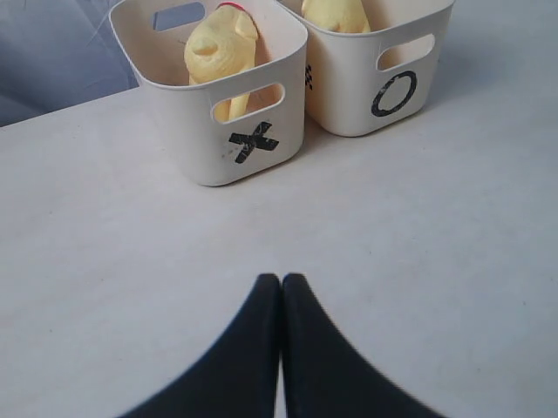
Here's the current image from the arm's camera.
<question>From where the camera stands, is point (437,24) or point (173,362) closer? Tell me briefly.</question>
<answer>Comparing point (437,24) and point (173,362), the smaller distance from the camera belongs to point (173,362).</answer>
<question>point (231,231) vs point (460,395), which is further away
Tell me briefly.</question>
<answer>In this photo, of point (231,231) and point (460,395), the more distant one is point (231,231).</answer>
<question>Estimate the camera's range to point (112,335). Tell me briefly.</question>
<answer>Seen from the camera, point (112,335) lies at a depth of 0.382 m.</answer>
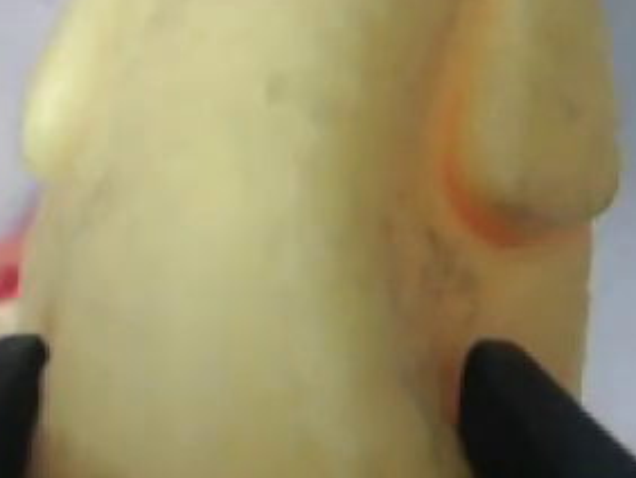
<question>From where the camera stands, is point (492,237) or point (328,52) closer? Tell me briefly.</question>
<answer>Comparing point (492,237) and point (328,52), the smaller distance from the camera belongs to point (328,52).</answer>
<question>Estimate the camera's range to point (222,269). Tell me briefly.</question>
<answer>Seen from the camera, point (222,269) lies at a depth of 0.095 m.</answer>
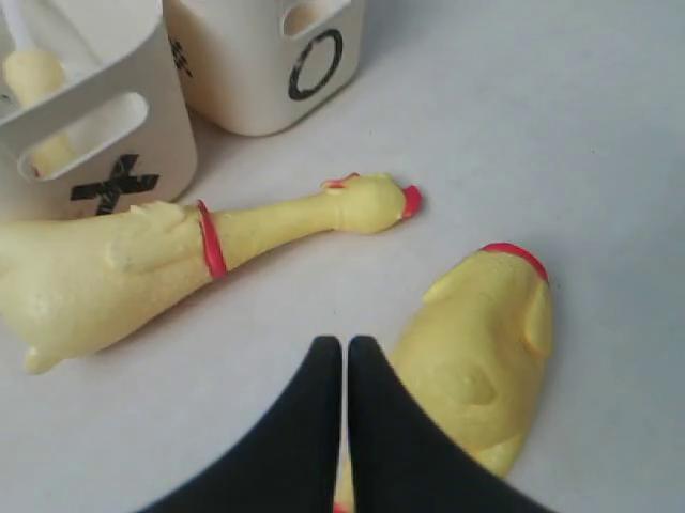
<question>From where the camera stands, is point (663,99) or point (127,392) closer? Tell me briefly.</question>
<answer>Comparing point (663,99) and point (127,392), the smaller distance from the camera belongs to point (127,392).</answer>
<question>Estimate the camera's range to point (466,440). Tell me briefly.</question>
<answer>Seen from the camera, point (466,440) lies at a depth of 0.271 m.</answer>
